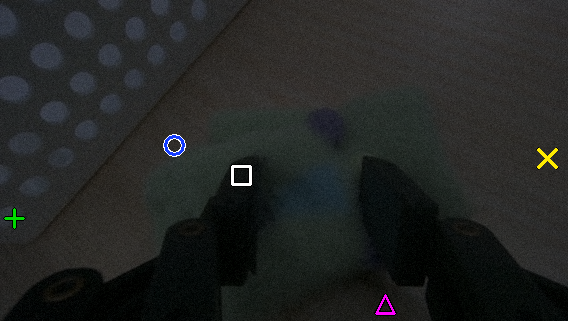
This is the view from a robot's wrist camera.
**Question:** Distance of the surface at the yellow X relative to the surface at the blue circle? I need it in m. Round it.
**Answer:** 0.16

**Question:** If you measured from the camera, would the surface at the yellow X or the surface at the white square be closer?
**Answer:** surface at the white square

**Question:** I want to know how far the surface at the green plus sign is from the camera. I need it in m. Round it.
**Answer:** 0.12

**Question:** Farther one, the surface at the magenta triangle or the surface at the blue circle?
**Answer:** surface at the blue circle

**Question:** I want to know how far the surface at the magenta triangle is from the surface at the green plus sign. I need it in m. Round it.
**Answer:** 0.15

